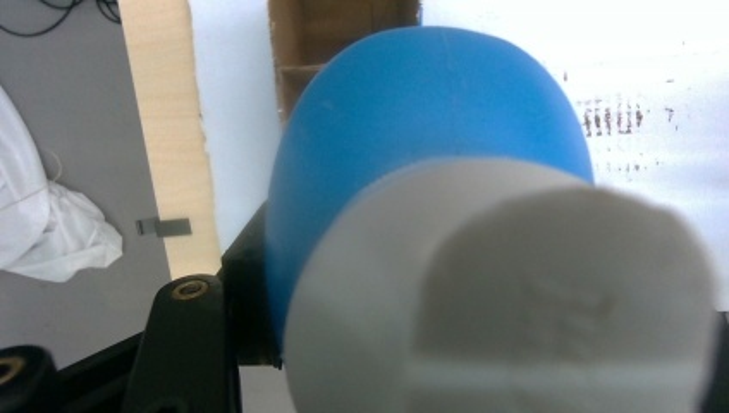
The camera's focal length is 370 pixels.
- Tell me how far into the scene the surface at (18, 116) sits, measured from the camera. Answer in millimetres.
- I'd say 1122mm.
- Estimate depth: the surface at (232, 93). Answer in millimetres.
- Maybe 422mm.
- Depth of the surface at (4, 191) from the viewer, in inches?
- Estimated at 42.3in.
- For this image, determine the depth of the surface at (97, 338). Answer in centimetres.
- Close to 128.5cm.
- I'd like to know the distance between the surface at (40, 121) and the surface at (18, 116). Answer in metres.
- Around 0.058m.
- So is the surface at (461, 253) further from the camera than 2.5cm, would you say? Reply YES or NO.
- YES.
